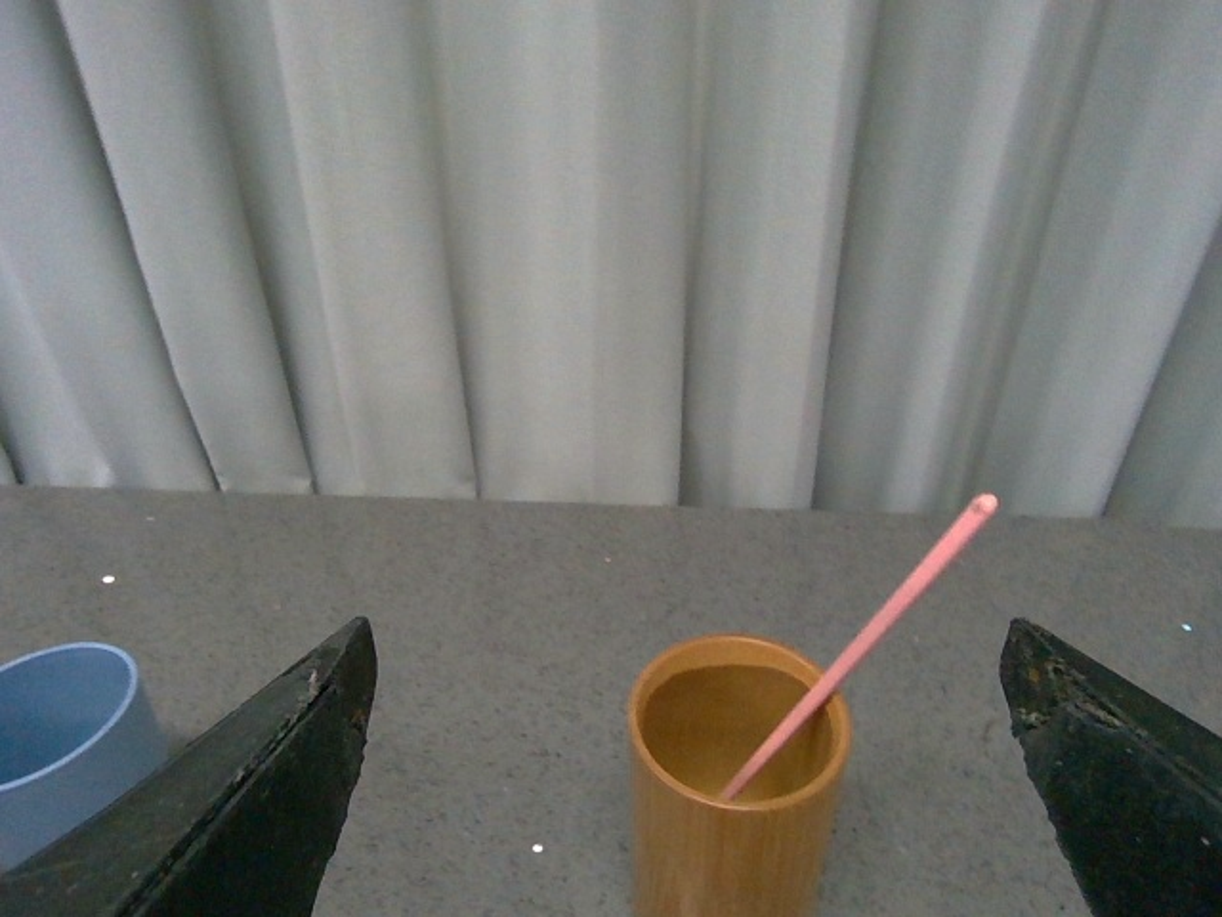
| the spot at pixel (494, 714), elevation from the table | 0.000 m |
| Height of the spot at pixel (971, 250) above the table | 0.211 m |
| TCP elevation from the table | 0.284 m |
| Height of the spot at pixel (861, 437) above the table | 0.048 m |
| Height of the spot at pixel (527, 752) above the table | 0.000 m |
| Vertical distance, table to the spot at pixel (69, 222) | 0.230 m |
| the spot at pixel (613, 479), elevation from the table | 0.025 m |
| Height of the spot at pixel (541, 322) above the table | 0.156 m |
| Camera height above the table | 0.355 m |
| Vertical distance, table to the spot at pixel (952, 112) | 0.299 m |
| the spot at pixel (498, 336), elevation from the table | 0.140 m |
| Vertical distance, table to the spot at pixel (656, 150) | 0.277 m |
